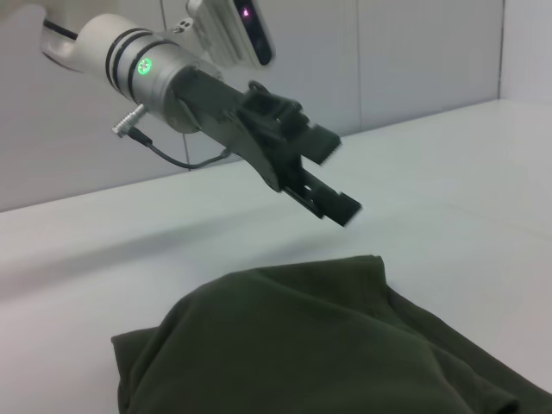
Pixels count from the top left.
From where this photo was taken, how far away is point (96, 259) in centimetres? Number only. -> 63.2
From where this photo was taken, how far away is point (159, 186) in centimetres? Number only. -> 89.0
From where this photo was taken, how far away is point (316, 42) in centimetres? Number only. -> 102.0
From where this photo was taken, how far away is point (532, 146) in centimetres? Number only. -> 90.9
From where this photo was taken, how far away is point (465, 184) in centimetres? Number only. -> 76.1
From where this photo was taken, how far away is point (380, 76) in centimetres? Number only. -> 112.2
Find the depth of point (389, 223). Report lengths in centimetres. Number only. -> 64.9
